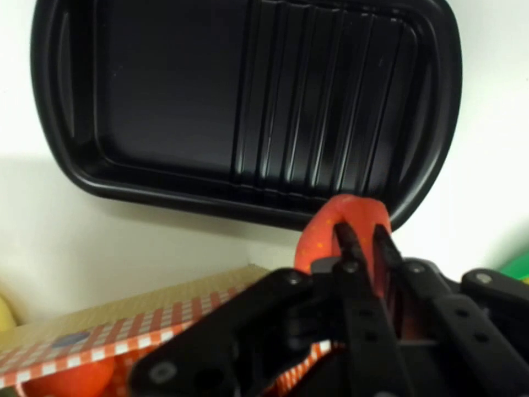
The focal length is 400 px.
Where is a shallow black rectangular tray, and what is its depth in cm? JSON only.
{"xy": [236, 109], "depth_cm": 27.0}
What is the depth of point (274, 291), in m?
0.113
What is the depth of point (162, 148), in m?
0.285
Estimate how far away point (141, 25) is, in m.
0.260
